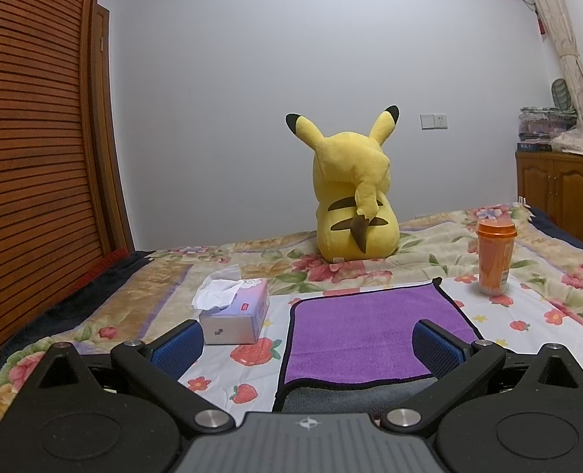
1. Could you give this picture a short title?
Gripper over a bedroom bed
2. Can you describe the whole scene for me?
A black gripper with rounded pads reaches over a bed covered in floral bedding, where a piece of purple cloth with dark edging is laid out. Around the cloth are a box with tissue sticking out, an orange-tinted container and a yellow plush toy facing away. Behind them is a plain pale wall, with slatted wooden furniture on the left and a wooden cabinet on the right.
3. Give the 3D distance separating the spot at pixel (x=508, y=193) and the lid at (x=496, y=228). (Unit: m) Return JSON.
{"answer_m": 1.685}
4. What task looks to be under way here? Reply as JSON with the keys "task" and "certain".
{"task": "possibly folding or laying out a cloth on a bed", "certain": false}
